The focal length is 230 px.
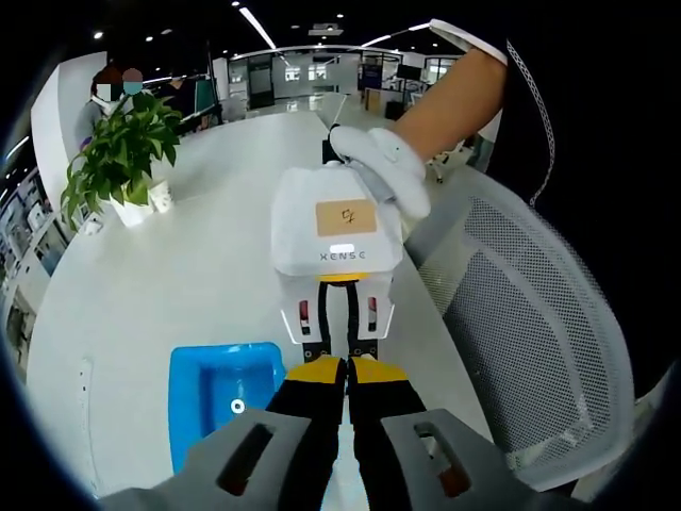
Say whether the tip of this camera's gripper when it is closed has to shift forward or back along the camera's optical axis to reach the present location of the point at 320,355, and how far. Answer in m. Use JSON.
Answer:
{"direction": "forward", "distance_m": 0.049}

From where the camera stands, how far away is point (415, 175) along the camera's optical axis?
0.320ft

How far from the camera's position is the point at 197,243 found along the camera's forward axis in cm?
35.3

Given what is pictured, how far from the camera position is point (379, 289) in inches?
6.38

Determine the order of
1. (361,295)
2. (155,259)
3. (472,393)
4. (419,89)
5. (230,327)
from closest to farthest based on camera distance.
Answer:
(361,295) < (472,393) < (230,327) < (155,259) < (419,89)

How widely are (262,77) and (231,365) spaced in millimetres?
6041

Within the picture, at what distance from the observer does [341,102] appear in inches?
34.58

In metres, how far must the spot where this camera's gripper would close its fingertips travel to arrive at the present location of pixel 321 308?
0.060

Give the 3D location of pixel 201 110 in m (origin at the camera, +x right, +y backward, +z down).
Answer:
(-0.979, -1.057, -1.009)

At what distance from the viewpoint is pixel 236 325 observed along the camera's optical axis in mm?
250

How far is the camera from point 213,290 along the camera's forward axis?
0.285m

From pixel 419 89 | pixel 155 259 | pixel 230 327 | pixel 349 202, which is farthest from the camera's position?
pixel 419 89

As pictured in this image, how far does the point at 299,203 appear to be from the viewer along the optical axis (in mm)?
98

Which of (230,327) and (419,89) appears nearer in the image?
(230,327)

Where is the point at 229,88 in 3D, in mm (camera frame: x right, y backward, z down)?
(-2736, -3680, -4001)

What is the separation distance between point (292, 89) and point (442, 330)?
5.989 metres

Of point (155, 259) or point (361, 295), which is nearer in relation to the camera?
point (361, 295)

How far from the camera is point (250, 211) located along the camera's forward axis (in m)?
0.421

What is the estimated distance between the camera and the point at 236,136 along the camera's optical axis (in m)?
0.895

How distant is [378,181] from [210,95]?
1.745 meters

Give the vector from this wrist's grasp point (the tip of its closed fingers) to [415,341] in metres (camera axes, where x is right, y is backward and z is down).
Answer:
(0.080, -0.128, 0.040)

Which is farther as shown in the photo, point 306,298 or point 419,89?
point 419,89

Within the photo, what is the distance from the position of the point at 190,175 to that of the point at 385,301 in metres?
0.756

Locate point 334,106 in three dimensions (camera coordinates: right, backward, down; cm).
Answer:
(-5.1, -94.1, -75.1)

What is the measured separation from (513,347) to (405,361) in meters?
0.134

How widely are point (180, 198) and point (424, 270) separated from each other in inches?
24.38

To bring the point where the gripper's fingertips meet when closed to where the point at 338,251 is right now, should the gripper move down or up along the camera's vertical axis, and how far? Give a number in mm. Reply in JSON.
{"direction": "up", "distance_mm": 61}
